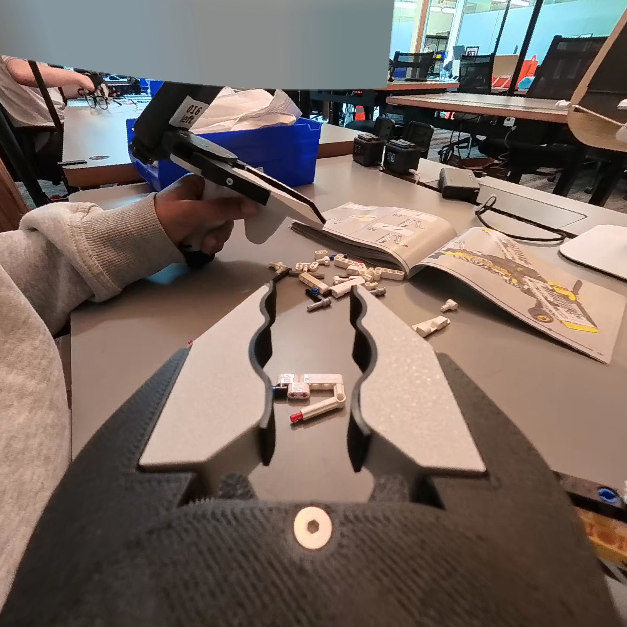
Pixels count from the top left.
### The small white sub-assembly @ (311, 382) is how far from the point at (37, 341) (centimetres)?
18.0

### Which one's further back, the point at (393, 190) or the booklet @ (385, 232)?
point at (393, 190)

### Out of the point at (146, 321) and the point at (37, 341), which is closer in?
point at (37, 341)

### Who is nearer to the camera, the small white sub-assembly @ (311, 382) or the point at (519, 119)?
small white sub-assembly @ (311, 382)

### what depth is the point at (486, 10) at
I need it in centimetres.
493.9

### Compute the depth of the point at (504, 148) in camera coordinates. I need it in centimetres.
164.6

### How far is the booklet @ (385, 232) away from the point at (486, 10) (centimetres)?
709.2

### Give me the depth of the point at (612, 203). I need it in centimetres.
259.1

